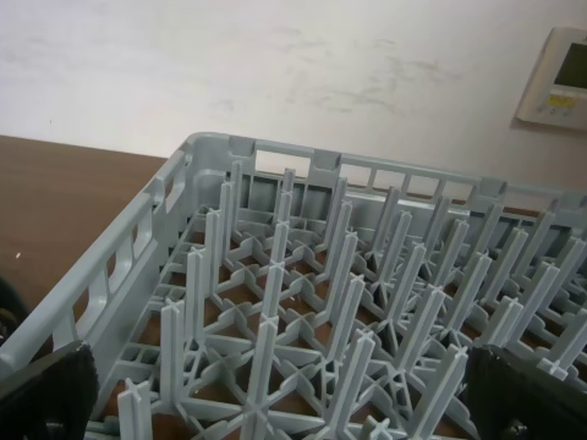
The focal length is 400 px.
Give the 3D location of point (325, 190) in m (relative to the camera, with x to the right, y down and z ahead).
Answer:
(0.038, -0.035, 0.466)

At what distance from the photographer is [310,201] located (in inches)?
18.48

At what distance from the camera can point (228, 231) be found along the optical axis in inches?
15.66

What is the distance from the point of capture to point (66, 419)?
0.268 ft

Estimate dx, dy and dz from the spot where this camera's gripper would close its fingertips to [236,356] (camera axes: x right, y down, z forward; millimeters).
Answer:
(-37, 61, 181)

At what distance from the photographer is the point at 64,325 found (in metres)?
0.196

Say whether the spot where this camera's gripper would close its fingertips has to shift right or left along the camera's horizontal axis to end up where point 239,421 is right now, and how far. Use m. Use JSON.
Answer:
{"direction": "left", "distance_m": 0.030}

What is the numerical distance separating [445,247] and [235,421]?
0.263 meters

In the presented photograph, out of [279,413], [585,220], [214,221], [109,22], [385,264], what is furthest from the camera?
[109,22]

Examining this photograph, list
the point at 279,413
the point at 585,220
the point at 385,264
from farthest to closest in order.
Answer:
the point at 585,220, the point at 385,264, the point at 279,413

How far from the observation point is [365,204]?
18.28 inches

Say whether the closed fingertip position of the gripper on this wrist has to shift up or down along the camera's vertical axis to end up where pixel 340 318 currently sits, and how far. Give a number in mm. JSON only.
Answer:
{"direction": "down", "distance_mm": 34}

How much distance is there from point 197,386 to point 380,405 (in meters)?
0.124

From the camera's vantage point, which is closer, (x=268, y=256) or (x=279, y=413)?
(x=279, y=413)

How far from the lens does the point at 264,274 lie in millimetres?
375

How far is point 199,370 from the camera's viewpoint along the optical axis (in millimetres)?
270

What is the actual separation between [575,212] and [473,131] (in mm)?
198

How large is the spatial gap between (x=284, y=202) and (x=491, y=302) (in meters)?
0.236

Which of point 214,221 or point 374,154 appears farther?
point 374,154

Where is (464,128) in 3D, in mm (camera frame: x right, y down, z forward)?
(257, -138, 604)

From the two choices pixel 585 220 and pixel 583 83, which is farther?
pixel 583 83

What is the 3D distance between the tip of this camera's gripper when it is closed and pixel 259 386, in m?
0.165

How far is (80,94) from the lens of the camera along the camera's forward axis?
0.571 m

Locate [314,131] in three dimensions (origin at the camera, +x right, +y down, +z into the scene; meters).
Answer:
(0.032, -0.134, 0.603)

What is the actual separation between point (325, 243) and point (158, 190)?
0.194 meters

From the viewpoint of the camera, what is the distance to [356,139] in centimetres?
61.0

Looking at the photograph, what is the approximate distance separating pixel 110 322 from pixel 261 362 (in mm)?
97
